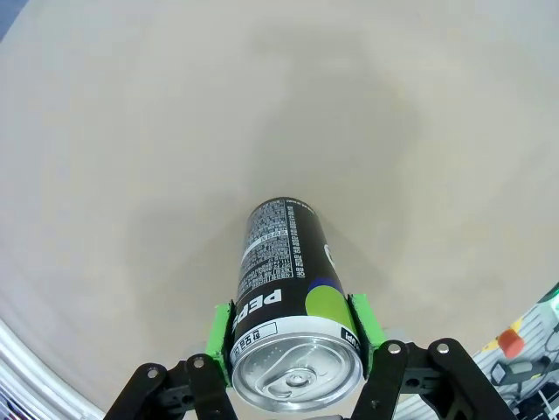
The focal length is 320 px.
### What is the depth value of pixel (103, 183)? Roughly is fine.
0.23 meters or so.

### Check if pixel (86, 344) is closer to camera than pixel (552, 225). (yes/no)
no

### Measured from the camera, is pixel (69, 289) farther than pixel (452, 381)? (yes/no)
yes

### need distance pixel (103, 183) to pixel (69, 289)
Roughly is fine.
I get 0.13 meters.

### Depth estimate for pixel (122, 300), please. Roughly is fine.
Roughly 0.27 meters from the viewpoint.

